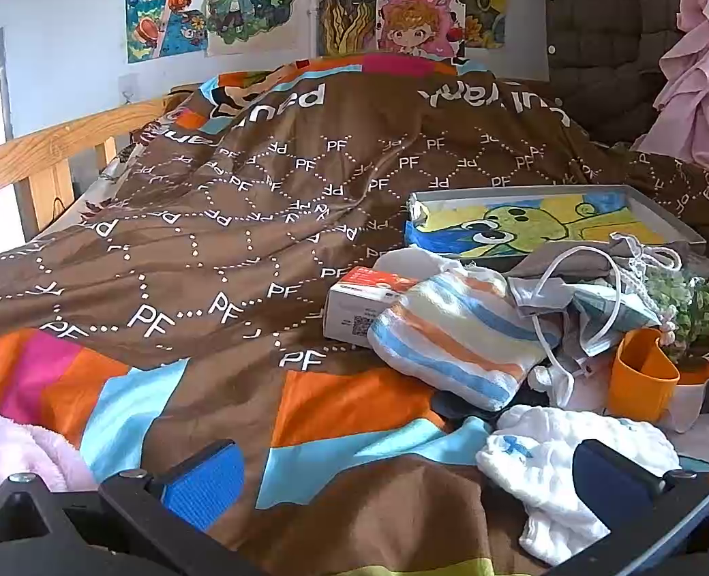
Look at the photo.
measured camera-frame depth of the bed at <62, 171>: 69.0 centimetres
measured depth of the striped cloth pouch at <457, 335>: 37.2 centimetres
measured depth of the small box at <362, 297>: 41.9 centimetres
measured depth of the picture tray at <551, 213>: 71.3 centimetres
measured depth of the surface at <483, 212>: 74.0 centimetres
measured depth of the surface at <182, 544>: 6.8 centimetres
